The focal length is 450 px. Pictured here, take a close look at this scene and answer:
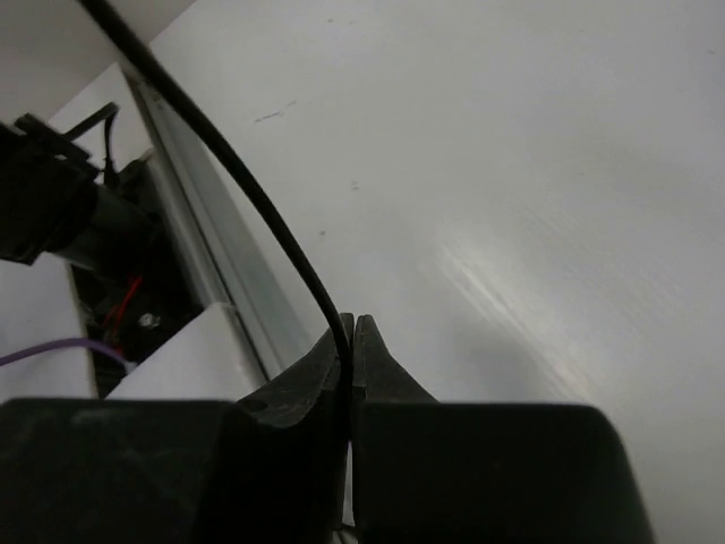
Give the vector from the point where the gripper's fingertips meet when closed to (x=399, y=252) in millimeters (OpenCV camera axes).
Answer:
(22, -29, 129)

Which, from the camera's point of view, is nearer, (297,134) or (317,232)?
(317,232)

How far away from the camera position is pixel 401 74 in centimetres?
33.8

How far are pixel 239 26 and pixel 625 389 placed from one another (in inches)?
18.67

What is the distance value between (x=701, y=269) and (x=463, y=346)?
0.118 meters

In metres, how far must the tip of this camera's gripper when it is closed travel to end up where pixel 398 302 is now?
0.118

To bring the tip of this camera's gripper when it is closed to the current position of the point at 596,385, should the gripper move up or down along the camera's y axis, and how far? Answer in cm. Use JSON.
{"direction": "down", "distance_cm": 3.6}

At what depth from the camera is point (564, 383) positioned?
212 mm

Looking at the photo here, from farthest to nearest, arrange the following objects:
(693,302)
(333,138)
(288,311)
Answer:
1. (333,138)
2. (288,311)
3. (693,302)

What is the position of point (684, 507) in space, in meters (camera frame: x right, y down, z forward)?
(0.126, 0.096, 0.177)

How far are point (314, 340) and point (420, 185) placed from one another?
0.121 metres

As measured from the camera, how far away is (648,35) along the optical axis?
0.874 feet

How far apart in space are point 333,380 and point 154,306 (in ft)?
0.956

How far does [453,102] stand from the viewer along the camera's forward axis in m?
0.306

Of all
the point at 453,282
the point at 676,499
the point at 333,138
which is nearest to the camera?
the point at 676,499

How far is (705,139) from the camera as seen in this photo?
0.229m

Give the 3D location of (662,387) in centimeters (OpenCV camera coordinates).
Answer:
(12.9, 5.3, 19.6)

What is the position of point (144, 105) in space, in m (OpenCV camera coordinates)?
(-0.250, -0.178, 0.482)

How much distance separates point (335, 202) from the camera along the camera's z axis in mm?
314

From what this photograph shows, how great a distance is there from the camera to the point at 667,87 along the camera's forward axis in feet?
0.816

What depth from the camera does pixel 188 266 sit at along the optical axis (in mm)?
344

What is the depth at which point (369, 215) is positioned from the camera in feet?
0.976

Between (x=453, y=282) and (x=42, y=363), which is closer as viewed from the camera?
(x=453, y=282)

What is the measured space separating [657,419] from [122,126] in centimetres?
51.3

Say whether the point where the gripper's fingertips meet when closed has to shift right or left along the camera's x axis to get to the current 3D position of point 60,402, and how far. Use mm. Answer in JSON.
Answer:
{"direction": "left", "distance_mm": 18}

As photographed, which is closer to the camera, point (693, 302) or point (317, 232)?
point (693, 302)

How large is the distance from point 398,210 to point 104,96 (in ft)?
1.361
